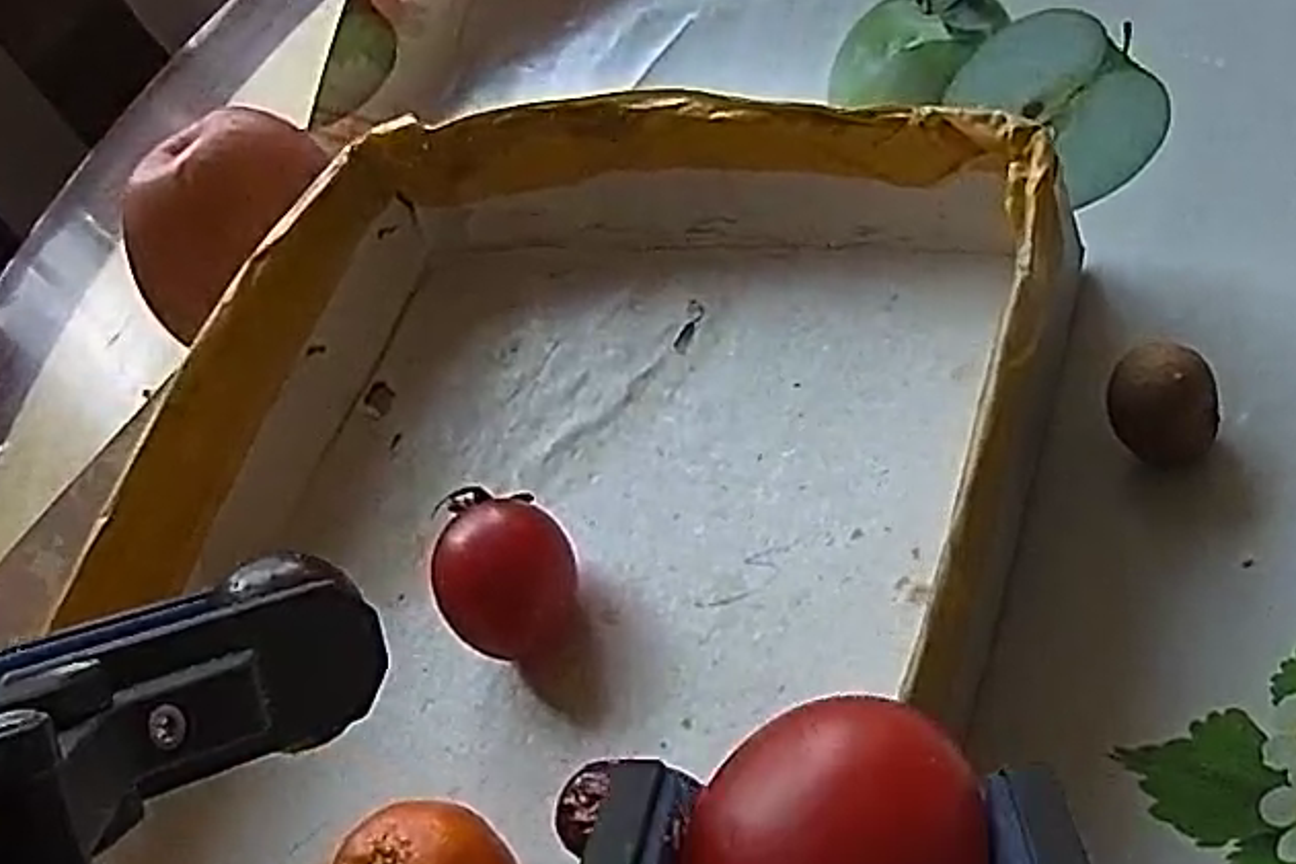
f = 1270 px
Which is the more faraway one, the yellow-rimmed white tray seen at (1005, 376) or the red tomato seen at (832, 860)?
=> I'd go with the yellow-rimmed white tray.
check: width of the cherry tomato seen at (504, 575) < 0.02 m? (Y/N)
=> N.
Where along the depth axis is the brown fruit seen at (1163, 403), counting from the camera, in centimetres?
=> 21.9 cm, roughly.
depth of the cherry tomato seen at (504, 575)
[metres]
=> Roughly 0.238 m.
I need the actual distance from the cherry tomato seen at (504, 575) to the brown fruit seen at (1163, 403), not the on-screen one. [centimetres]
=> I'd say 12.8 cm.
